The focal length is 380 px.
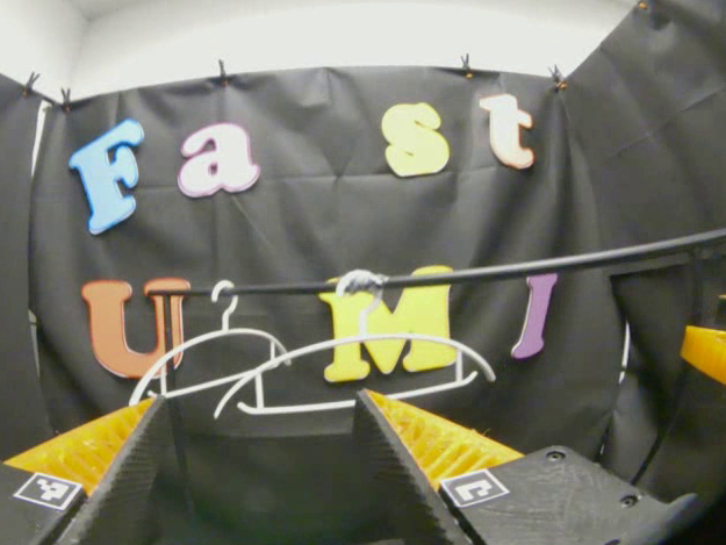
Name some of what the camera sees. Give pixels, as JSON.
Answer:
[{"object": "white hangers", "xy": [321, 350]}, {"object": "rail", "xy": [476, 273]}]

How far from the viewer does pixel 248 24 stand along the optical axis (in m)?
1.523

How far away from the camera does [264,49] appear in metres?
1.515

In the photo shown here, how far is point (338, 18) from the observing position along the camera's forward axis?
1.584 m

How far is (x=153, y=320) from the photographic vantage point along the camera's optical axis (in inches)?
31.74

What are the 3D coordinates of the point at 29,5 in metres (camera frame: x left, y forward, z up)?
(1.752, 0.881, 1.736)

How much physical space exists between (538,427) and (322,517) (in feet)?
2.277

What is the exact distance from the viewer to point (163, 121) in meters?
0.858

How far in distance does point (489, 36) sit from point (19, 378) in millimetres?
2497

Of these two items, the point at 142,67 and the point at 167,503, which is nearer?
the point at 167,503

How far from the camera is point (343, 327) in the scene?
0.886 m

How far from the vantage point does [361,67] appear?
3.226ft

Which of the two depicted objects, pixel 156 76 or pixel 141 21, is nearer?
pixel 156 76

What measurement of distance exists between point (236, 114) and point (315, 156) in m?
0.270

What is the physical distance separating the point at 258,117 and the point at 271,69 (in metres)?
0.229

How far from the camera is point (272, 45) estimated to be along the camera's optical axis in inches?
59.87

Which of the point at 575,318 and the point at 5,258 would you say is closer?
the point at 5,258

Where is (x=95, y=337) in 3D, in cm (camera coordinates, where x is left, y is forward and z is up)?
(66.3, 75.7, -21.2)
